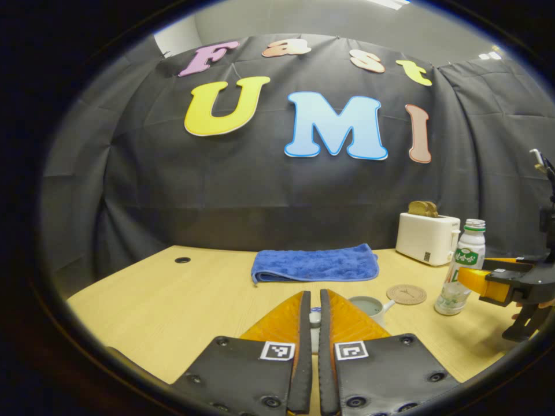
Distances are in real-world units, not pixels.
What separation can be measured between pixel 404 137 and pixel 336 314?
803 mm

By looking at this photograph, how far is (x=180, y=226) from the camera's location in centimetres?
68.4

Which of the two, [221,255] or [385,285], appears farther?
[221,255]

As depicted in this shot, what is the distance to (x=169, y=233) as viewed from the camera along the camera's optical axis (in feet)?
2.284

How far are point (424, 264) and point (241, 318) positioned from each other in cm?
56.3

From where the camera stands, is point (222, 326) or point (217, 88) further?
point (217, 88)

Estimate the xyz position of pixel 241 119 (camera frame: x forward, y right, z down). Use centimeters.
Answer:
(60.7, -14.6, -36.1)

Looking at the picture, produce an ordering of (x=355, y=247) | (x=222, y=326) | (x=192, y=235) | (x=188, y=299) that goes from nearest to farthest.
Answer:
1. (x=222, y=326)
2. (x=188, y=299)
3. (x=355, y=247)
4. (x=192, y=235)

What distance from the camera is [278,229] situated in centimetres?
66.0

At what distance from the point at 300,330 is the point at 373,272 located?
443 mm

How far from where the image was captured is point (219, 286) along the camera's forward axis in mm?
404

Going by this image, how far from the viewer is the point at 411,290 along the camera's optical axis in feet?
0.988

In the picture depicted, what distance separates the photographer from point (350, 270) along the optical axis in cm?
44.9

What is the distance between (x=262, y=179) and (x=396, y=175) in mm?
506

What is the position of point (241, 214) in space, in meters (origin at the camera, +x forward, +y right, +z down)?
(0.661, -0.128, 0.026)

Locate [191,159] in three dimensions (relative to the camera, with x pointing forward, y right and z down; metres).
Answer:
(0.639, -0.339, -0.205)

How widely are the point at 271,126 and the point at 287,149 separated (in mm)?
123

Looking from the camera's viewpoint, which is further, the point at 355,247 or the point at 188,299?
the point at 355,247

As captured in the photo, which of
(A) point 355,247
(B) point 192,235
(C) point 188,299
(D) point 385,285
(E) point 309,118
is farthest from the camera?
(B) point 192,235

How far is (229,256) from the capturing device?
0.629 meters

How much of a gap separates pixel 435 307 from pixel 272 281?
388 millimetres

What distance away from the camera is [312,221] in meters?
0.648

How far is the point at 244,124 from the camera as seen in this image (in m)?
0.628
